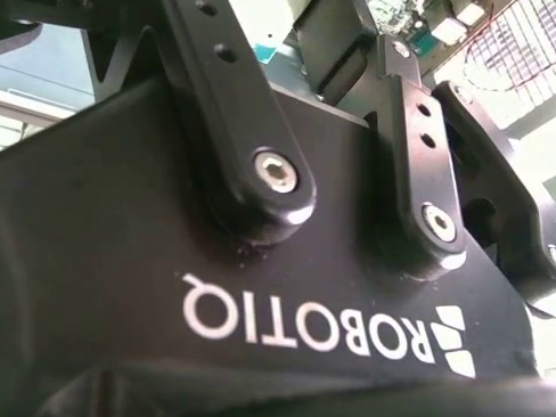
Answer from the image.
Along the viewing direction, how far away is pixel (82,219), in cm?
Its depth is about 7.1 centimetres.
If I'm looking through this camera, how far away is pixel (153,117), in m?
Somewhere near 0.089 metres.
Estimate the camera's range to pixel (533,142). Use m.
Around 0.303 metres.
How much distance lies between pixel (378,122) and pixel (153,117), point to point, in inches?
Best guess: 2.5 inches.
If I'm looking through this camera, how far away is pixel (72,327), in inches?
Roughly 2.4 inches.
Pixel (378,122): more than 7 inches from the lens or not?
No
